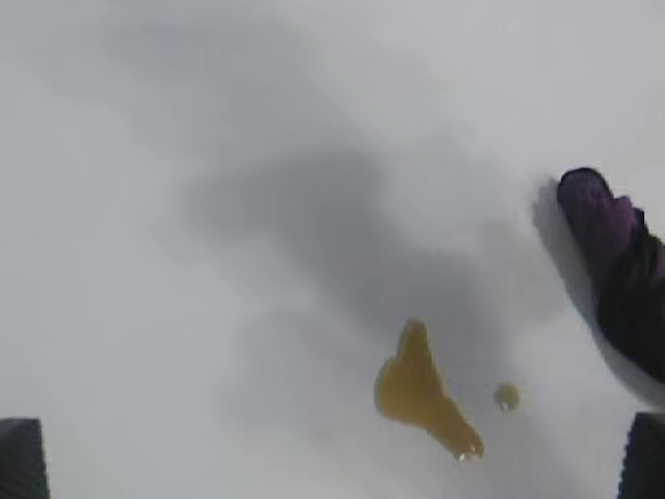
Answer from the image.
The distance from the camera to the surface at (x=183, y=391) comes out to 347 millimeters.
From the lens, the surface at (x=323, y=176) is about 422 millimeters away.
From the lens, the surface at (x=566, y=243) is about 476 millimeters away.
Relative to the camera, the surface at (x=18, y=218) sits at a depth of 355 millimeters.
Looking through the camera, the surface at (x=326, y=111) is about 443 millimeters away.
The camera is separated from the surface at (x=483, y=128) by 490 millimeters.
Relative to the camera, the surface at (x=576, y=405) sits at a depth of 417 millimeters.
